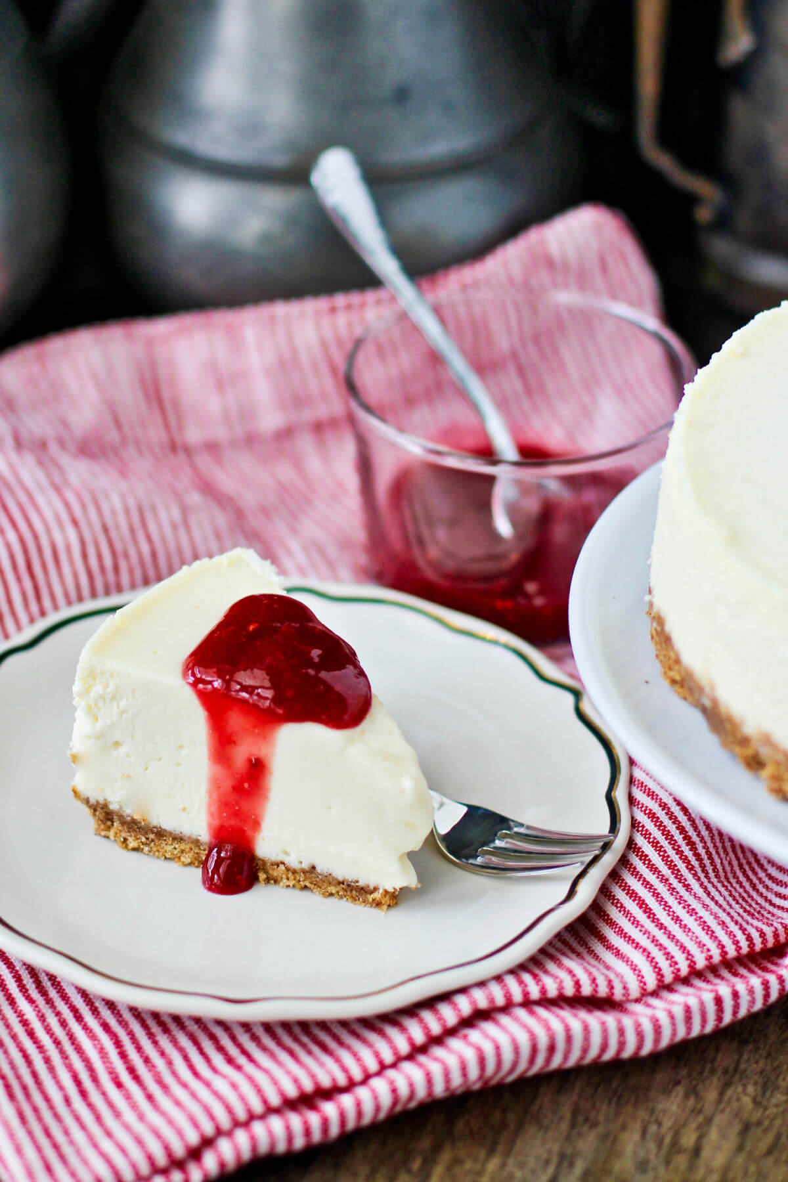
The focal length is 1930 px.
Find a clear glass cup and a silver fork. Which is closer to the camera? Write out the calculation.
Clear glass cup: pixel (558, 429), depth: about 61.1 cm
Silver fork: pixel (505, 840), depth: about 42.8 cm
Compare the depths: 42.8 < 61.1
Closer to the camera: silver fork
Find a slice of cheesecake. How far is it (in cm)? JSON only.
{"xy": [245, 741], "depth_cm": 42.6}
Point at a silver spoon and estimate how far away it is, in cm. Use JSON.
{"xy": [391, 272], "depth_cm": 56.2}
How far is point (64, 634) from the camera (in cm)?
48.8
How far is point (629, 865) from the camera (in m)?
0.435
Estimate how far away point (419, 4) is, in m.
0.561
